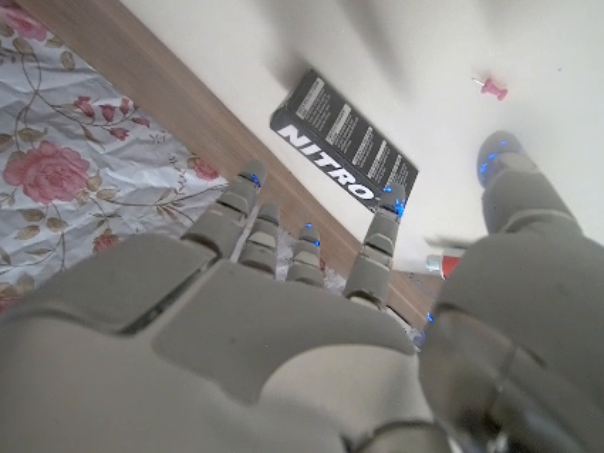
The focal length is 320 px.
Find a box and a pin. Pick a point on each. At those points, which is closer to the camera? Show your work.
Box: pixel (319, 124), depth ≈ 24.2 cm
Pin: pixel (489, 88), depth ≈ 19.2 cm
Comparison: 19.2 < 24.2
Closer: pin
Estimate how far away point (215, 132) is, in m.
0.456
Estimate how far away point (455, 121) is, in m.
0.229
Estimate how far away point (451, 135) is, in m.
0.242
